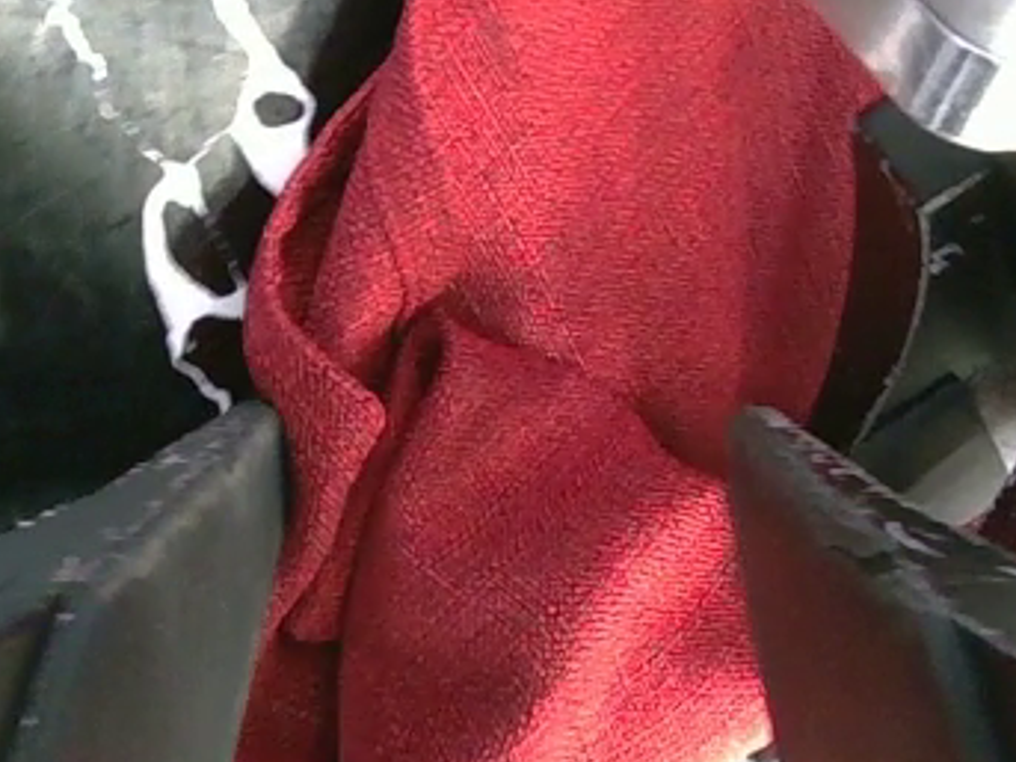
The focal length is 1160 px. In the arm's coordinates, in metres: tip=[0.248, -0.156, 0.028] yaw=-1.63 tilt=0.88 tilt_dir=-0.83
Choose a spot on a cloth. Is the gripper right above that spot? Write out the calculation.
Cloth: pixel (558, 244)
Spot straight below the gripper: (499, 433)
Error right in the picture ≈ 0.019 m
Error up in the picture ≈ 0.020 m
Picture right, in the arm's axes = (cos(yaw), sin(yaw)) = (cos(-1.63), sin(-1.63)) = (-0.059, -0.998)
Picture up, in the arm's axes = (-sin(yaw), cos(yaw)) = (0.998, -0.059)
Move = error right × picture right + error up × picture up = 0.019 × (-0.059, -0.998) + 0.020 × (0.998, -0.059) = (0.019, -0.020) m
New position = tip + move = (0.248, -0.156) + (0.019, -0.020) = (0.267, -0.176) m
Distance to move = √(0.019² + (-0.020)²) = 0.028 m
Lined up (within 0.02 m)? 0.028 ≥ 0.02, so no
